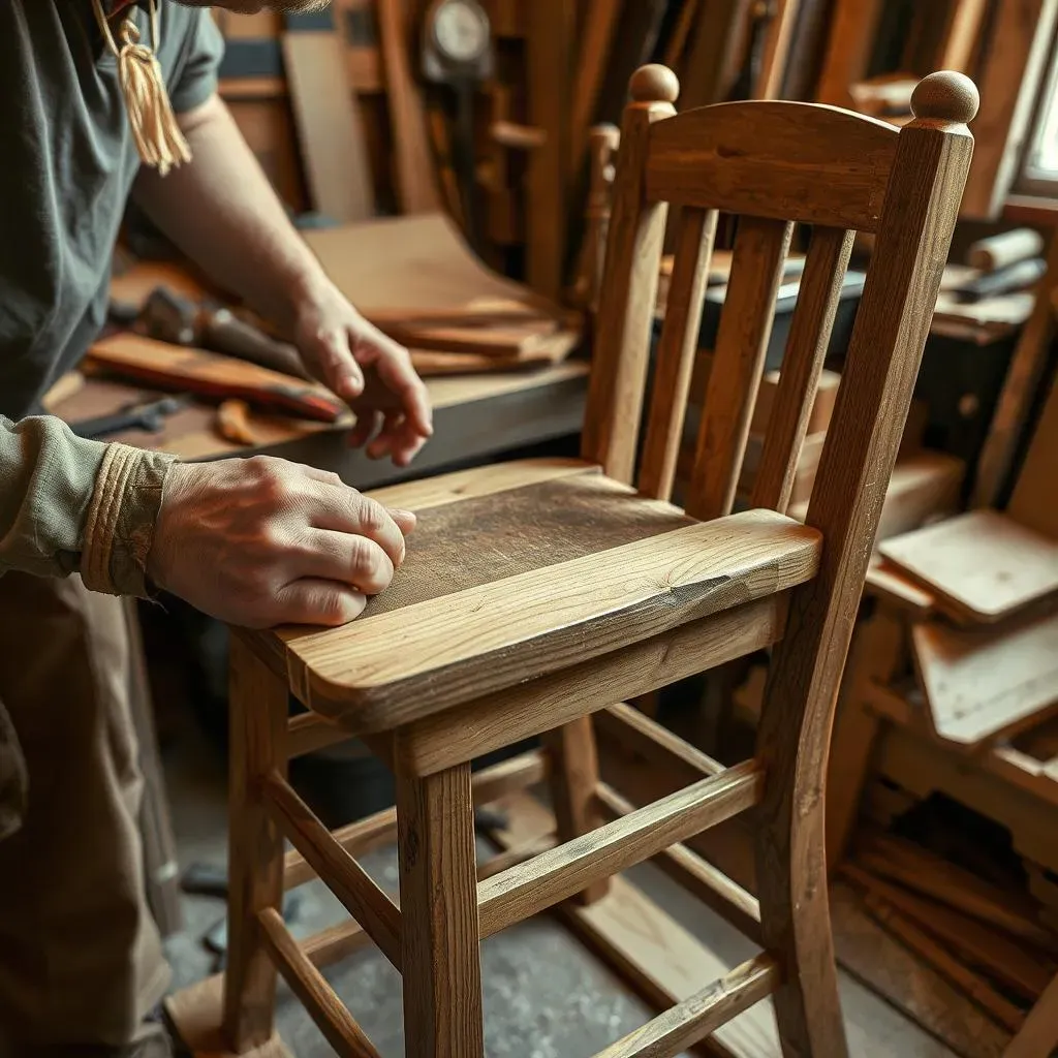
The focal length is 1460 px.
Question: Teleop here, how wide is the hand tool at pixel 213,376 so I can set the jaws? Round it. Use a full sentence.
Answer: To grasp the hand tool at pixel 213,376, the gripper must open about 4 cm.

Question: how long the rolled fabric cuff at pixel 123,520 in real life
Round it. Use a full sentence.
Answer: At its longest, the rolled fabric cuff at pixel 123,520 measures roughly 9 cm.

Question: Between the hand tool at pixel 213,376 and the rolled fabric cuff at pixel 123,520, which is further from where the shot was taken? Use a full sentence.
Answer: Between the hand tool at pixel 213,376 and the rolled fabric cuff at pixel 123,520, the one that lies farther from the camera is the hand tool.

